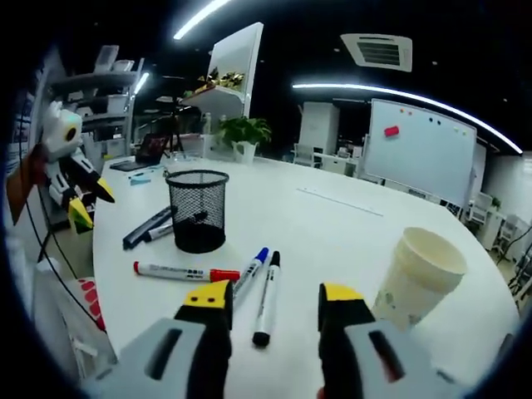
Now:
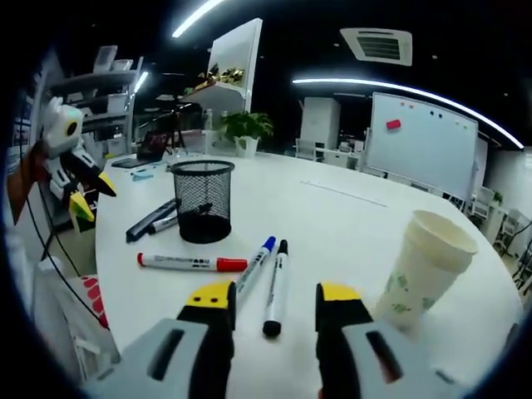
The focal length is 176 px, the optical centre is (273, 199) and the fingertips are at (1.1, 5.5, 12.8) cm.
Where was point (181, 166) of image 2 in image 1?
[177, 177]
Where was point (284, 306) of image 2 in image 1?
[274, 318]
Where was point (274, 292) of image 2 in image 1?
[265, 304]
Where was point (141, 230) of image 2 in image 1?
[138, 238]
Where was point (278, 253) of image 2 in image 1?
[270, 265]
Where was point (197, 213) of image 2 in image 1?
[192, 222]
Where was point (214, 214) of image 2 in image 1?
[209, 224]
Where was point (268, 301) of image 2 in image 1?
[258, 313]
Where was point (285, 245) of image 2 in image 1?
[277, 257]
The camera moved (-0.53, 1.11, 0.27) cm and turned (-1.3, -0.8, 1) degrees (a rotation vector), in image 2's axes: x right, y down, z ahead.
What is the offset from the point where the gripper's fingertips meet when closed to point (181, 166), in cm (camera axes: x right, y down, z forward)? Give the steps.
Match in image 1: (177, 177)
Lens distortion: too large to triangulate
Depth ≈ 22.8 cm
Right of the camera ≈ -13.4 cm
Down from the camera ≈ -4.8 cm
From the fingertips = (right, down, depth) − fingertips = (-13.4, -4.8, 22.8) − (1.1, 5.5, 12.8) = (-14.5, -10.3, 10.0) cm
Would the fingertips close on that exact spot? no
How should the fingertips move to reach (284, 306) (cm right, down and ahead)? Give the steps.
Match in image 1: (274, 318)
Lens distortion: too large to triangulate
Depth ≈ 13.0 cm
Right of the camera ≈ 0.9 cm
Down from the camera ≈ 9.1 cm
From the fingertips = (right, down, depth) − fingertips = (0.9, 9.1, 13.0) − (1.1, 5.5, 12.8) = (-0.2, 3.6, 0.2) cm
Would the fingertips close on that exact spot? no
